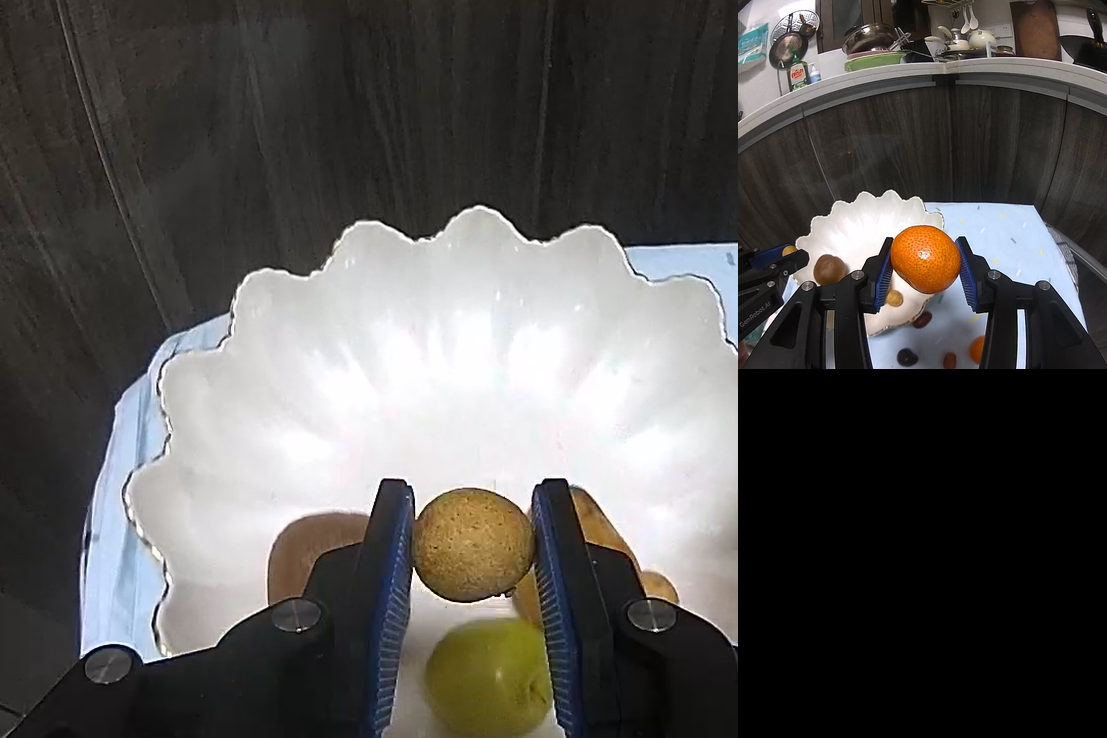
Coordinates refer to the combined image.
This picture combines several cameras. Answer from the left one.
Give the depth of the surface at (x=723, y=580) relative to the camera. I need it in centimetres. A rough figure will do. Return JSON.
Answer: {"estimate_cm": 22}
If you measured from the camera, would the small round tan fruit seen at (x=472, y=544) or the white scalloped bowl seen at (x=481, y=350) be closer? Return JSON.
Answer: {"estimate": "small round tan fruit"}
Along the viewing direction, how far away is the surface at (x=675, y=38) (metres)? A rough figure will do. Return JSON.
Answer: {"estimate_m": 0.44}
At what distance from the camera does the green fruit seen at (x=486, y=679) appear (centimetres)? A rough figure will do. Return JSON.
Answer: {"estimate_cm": 19}
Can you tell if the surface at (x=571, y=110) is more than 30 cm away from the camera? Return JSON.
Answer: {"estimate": true}
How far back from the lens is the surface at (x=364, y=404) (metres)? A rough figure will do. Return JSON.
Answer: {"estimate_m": 0.32}
